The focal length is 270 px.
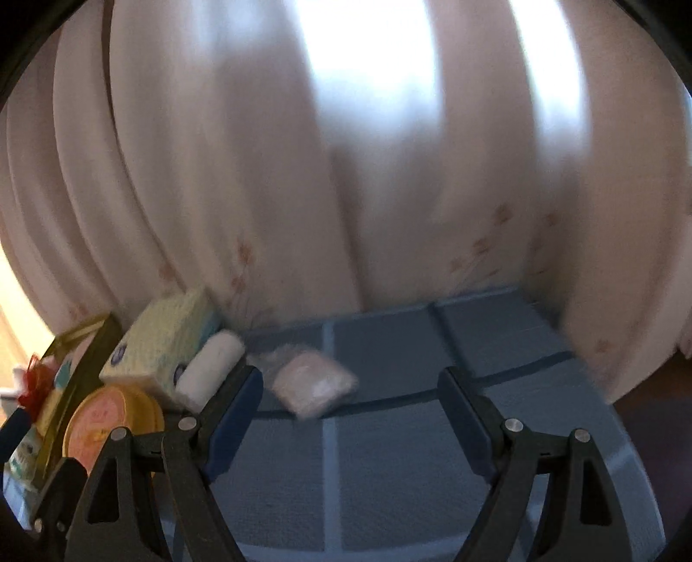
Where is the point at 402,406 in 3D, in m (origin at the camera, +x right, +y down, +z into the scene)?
(0.037, 0.075, 0.171)

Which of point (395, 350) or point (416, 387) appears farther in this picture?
point (395, 350)

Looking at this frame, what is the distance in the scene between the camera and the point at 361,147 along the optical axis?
0.171 metres

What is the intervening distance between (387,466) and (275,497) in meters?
0.072

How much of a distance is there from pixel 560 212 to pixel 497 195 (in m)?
0.092

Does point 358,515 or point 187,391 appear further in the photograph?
point 187,391

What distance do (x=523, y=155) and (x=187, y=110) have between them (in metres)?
0.265

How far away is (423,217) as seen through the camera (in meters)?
0.206

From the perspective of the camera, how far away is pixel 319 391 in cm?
17.3

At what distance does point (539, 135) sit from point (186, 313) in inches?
14.00

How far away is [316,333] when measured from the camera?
0.248 m

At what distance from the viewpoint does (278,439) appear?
6.31 inches

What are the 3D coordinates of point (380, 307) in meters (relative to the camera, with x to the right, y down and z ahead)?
(0.031, 0.009, 0.260)

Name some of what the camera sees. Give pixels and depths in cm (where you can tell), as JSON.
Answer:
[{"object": "blue checked cloth", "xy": [389, 476], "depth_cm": 13.0}, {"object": "white cloth roll", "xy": [211, 373], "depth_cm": 19.2}, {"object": "small clear packet", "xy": [312, 385]}, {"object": "pale yellow tissue box", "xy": [162, 342], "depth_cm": 18.6}]

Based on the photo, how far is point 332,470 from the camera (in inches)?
5.45

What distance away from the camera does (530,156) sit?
159 mm

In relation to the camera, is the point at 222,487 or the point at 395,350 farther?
the point at 395,350

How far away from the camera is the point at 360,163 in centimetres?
17.8
